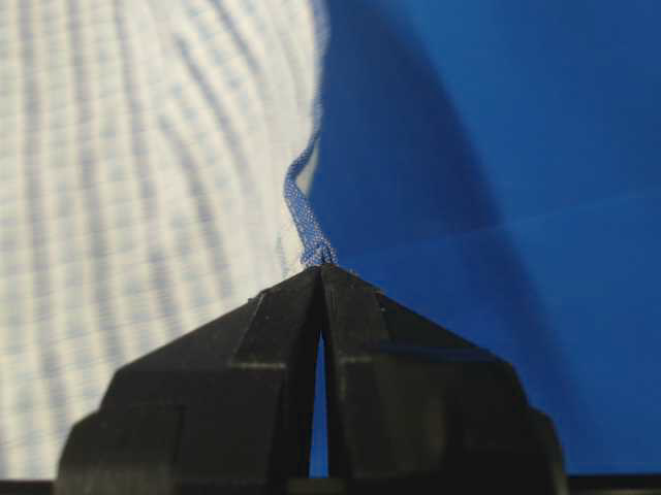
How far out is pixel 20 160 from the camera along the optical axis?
322 mm

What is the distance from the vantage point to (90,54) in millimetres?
355
